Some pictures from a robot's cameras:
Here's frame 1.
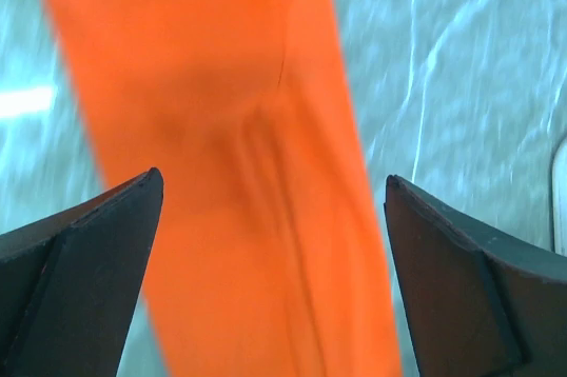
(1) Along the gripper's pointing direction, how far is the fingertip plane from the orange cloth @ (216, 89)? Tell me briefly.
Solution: Estimated 14.6cm.
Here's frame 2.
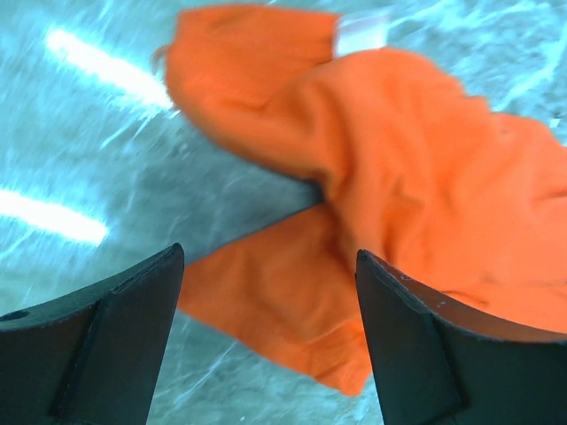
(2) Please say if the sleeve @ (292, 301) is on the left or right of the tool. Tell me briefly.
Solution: Hmm, right.
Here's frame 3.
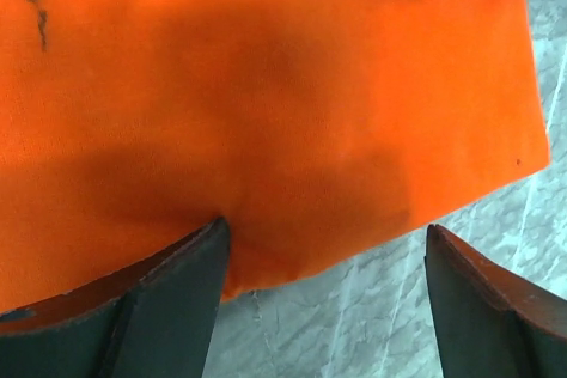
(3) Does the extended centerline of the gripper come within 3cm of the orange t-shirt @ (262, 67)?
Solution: no
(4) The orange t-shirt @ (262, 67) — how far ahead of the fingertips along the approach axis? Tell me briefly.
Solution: I'd say 3.1cm.
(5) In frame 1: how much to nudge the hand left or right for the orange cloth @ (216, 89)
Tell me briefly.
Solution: Roughly 5.1cm to the left.
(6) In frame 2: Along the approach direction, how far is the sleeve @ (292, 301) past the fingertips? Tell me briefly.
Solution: The sleeve @ (292, 301) is 1.1cm ahead.
